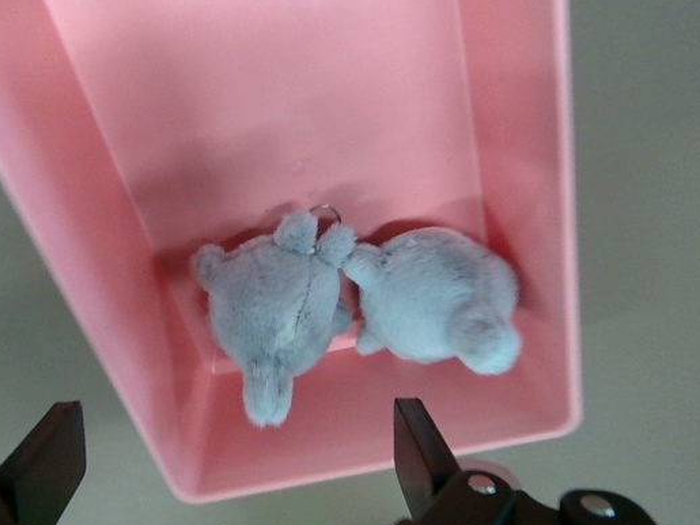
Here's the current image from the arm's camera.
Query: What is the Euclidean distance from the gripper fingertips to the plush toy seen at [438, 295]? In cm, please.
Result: 16.4 cm
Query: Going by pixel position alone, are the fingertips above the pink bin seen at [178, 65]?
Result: no
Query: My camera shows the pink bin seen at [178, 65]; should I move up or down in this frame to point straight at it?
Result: up
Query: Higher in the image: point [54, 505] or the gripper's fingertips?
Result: the gripper's fingertips
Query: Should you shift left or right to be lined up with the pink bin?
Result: left
